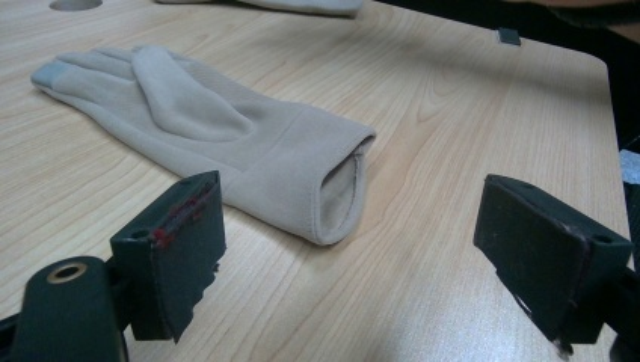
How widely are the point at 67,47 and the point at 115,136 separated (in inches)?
5.93

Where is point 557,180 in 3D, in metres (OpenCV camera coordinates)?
(0.145, -0.001, 0.199)

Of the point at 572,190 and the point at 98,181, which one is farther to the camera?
the point at 572,190

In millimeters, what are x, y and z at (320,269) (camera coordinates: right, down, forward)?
(0, 39, 144)

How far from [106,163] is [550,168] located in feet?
0.874

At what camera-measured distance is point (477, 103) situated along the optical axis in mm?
259

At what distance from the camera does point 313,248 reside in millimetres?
152

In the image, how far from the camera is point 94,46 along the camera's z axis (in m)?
0.286

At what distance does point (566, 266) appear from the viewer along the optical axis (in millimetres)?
67

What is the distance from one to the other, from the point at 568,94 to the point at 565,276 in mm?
285

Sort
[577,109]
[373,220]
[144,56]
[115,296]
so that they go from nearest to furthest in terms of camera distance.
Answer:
[115,296], [373,220], [144,56], [577,109]

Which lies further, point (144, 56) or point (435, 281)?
point (144, 56)

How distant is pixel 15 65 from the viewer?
252 mm

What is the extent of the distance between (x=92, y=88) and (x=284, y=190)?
16.5 cm

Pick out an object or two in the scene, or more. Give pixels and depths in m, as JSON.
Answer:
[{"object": "cuff", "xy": [343, 187], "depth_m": 0.179}]

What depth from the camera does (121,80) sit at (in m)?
0.224

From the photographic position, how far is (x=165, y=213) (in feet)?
0.240

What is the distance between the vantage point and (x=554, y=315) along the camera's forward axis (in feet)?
0.229
